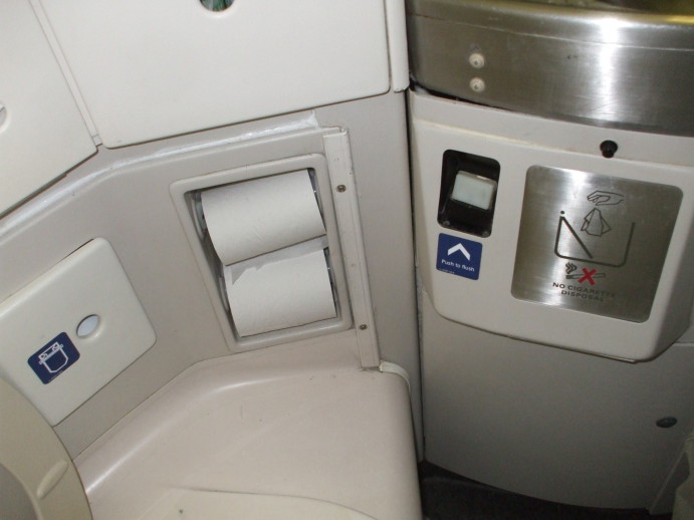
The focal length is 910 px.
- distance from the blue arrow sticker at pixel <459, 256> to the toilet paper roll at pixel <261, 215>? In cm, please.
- 18.9 cm
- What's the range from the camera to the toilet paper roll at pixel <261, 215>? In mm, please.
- 850 mm
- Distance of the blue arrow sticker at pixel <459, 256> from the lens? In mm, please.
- 841 mm
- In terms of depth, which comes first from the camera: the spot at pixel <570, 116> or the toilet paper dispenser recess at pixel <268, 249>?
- the spot at pixel <570, 116>
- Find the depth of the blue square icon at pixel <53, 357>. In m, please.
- 0.806 m
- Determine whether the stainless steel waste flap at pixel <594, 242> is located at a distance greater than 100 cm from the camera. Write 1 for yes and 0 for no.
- 0
